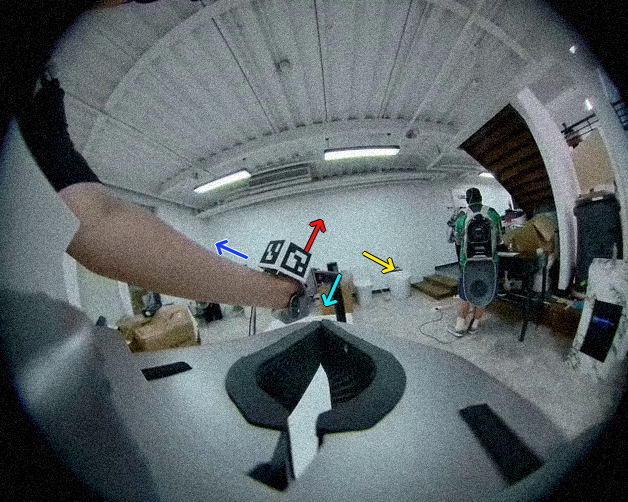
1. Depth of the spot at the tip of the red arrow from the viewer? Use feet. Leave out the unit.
10.9
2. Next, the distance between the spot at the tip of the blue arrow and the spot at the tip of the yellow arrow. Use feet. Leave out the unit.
14.7
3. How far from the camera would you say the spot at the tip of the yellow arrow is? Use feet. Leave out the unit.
10.5
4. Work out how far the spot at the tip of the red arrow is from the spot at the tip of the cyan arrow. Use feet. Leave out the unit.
5.9
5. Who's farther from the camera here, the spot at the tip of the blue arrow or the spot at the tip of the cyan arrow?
spot at the tip of the blue arrow
